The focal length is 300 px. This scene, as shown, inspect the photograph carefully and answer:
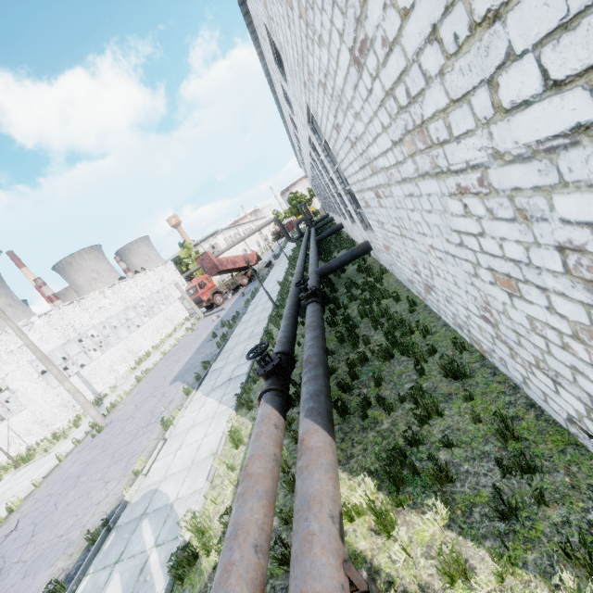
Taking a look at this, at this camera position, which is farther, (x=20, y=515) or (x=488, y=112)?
(x=20, y=515)

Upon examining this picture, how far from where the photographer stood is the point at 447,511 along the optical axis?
12.4ft

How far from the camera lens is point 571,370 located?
295 centimetres

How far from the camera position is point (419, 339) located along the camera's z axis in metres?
7.29

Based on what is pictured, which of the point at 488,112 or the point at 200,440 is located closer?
the point at 488,112

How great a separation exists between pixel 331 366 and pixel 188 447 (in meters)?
5.04

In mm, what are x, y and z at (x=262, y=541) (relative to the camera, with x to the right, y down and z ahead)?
(-410, 2974, 3598)

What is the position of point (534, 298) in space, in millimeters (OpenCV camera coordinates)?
(2315, 23, 2889)

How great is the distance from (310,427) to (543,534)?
9.27ft

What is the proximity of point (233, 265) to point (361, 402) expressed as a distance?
101ft

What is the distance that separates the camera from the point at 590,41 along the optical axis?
1.31 metres

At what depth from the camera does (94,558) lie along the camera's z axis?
6.82 metres

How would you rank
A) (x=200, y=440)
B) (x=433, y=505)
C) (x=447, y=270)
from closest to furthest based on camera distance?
(x=433, y=505) < (x=447, y=270) < (x=200, y=440)

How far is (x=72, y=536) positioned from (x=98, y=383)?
62.0 ft

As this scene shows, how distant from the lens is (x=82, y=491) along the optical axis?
1038 centimetres

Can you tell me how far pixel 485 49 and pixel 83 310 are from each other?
31.8 metres

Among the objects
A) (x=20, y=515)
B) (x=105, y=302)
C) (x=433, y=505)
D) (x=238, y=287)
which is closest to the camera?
(x=433, y=505)

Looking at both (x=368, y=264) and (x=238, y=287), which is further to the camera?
(x=238, y=287)

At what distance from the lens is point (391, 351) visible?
711 centimetres

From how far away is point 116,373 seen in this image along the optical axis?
26.1 m

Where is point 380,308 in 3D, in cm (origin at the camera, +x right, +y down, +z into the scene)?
(261, 36, 924)

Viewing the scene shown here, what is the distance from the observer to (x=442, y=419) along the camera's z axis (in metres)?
4.98

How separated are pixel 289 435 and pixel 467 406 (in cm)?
347
